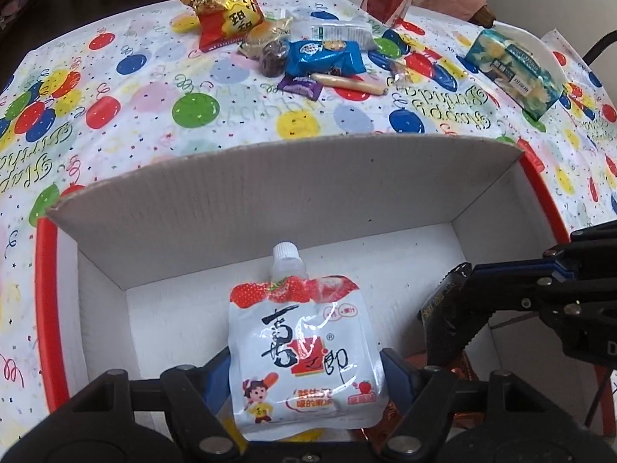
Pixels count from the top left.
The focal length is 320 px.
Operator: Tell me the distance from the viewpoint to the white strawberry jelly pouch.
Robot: Around 14cm.
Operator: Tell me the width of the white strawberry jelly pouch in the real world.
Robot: Around 7cm.
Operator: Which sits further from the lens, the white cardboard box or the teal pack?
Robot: The teal pack.
